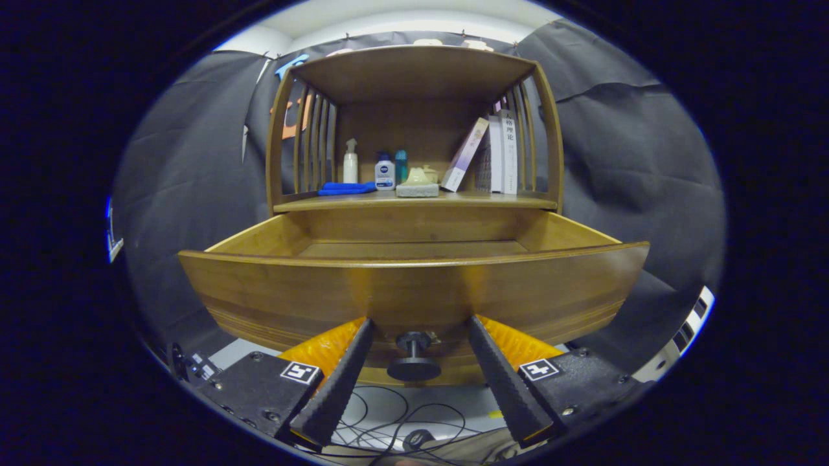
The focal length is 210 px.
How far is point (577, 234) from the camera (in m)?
0.241
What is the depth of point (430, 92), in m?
0.487
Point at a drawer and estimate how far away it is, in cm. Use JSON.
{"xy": [412, 266], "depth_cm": 12.1}
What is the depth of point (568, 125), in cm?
64.1
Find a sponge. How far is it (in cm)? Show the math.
Pixel: (416, 189)
Endpoints: (396, 191), (438, 190)
Size in pixels = √((438 − 396)² + (191 − 190)²) = 42 px
Real size ≈ 7.1 cm
Distance from the camera = focal length × real size ÷ size in pixels = 210 × 7.1 ÷ 42 = 35.5 cm
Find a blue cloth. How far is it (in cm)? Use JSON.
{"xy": [332, 188], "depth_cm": 50.5}
